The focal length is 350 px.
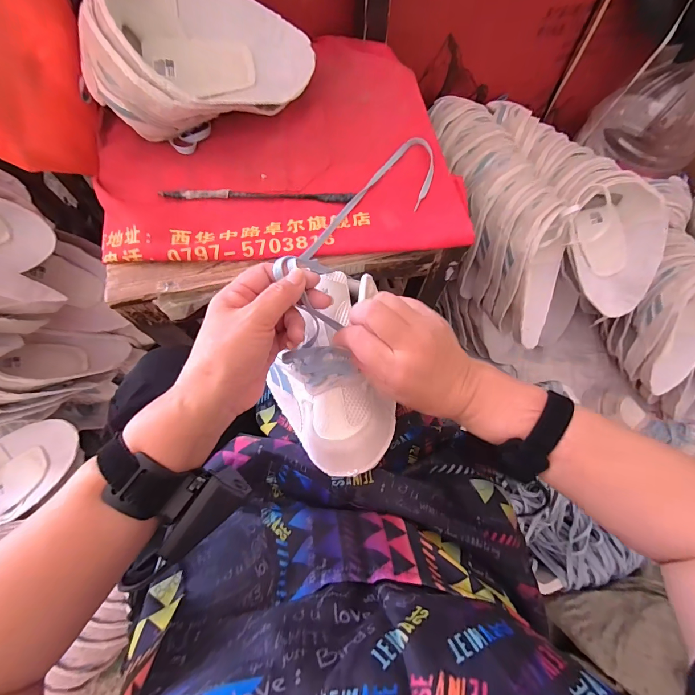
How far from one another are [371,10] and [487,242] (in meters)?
0.362

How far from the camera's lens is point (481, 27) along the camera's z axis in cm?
58.3

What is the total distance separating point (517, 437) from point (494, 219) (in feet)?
1.371

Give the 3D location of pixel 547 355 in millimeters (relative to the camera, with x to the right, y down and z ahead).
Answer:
(478, 18, 837)

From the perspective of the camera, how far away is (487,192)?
0.564 meters

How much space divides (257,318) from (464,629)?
22.9 cm

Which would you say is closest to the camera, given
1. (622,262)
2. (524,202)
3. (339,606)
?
(339,606)

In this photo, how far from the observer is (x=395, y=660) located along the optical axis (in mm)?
181

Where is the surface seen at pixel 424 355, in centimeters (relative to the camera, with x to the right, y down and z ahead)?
(6.1, 0.6, 27.4)

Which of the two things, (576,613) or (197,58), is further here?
(576,613)

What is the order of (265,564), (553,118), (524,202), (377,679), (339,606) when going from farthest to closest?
(553,118) > (524,202) > (265,564) > (339,606) > (377,679)

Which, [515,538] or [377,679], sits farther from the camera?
[515,538]

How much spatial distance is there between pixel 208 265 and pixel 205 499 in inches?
10.21

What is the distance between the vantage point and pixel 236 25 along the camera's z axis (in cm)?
43.5

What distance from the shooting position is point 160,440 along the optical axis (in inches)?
9.20

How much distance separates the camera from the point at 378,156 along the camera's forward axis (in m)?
0.448

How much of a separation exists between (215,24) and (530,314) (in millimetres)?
652

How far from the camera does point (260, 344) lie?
261mm

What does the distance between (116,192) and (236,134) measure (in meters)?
0.165

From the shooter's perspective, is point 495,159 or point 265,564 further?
point 495,159

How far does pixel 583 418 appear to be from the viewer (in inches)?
11.00

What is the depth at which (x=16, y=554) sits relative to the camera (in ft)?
0.657

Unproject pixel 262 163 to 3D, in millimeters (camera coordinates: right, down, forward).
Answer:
(-107, -233, 443)
